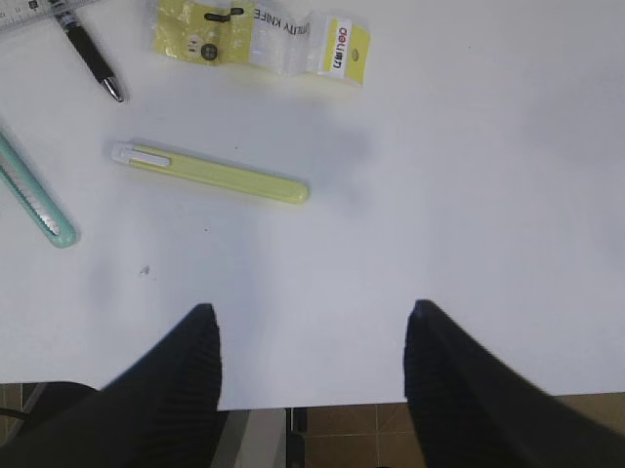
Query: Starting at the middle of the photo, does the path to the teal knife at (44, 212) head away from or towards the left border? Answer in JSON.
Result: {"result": "towards"}
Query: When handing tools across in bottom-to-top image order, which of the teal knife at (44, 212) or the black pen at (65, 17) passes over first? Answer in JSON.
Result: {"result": "the teal knife"}
